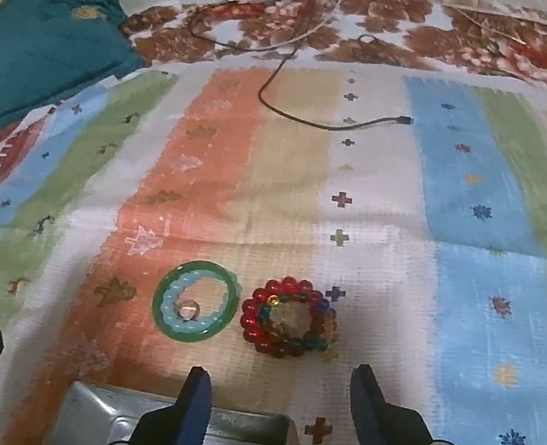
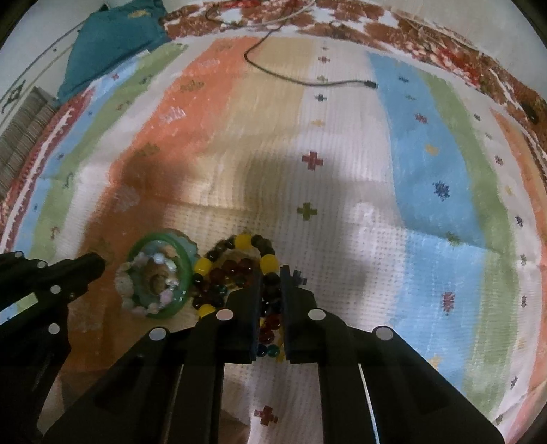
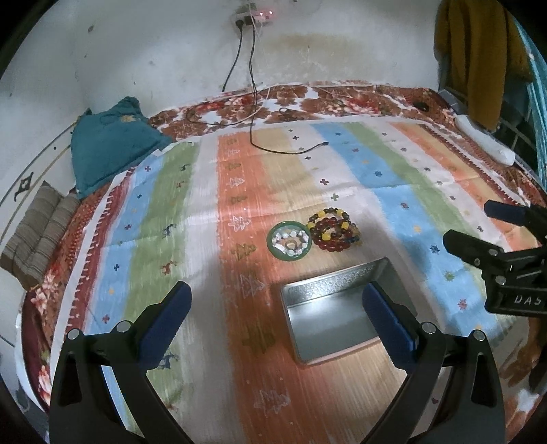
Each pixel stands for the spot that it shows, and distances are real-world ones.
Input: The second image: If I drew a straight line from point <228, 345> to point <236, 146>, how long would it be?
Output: 18.7 centimetres
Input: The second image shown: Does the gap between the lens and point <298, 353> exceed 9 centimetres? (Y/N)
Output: N
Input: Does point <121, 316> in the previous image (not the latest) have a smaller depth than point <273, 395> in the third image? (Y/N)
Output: Y
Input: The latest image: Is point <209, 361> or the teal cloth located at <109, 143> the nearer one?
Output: point <209, 361>
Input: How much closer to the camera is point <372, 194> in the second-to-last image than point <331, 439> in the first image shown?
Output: 4.9 centimetres
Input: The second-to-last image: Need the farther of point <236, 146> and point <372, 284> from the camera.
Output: point <236, 146>
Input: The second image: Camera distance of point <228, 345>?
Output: 6.6 centimetres
